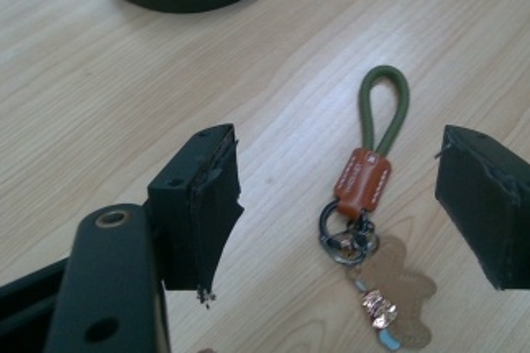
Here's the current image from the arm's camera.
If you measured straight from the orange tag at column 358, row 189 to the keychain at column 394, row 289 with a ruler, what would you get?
5.8 cm.
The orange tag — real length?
3.9 cm.
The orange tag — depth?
20.3 cm.
